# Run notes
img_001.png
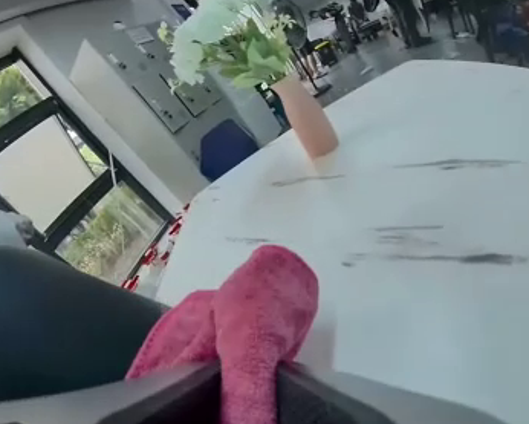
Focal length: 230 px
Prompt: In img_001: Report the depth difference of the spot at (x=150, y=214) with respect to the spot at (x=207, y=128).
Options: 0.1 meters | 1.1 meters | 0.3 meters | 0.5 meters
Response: 0.3 meters

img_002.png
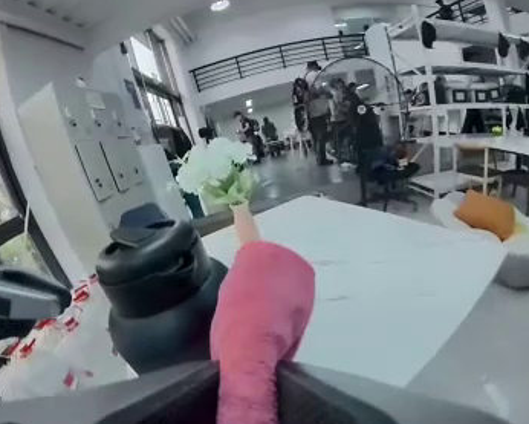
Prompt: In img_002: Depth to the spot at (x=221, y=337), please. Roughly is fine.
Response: 0.1 meters.

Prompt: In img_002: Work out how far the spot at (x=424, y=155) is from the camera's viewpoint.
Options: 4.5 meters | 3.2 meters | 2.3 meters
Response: 2.3 meters

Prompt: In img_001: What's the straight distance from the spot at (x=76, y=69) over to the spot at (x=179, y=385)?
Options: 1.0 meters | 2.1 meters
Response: 2.1 meters

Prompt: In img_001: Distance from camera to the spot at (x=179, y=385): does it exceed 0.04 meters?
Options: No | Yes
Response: Yes

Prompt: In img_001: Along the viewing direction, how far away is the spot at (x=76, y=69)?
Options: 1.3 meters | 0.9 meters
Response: 1.3 meters

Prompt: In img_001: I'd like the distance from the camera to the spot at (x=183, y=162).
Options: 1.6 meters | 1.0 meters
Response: 1.6 meters

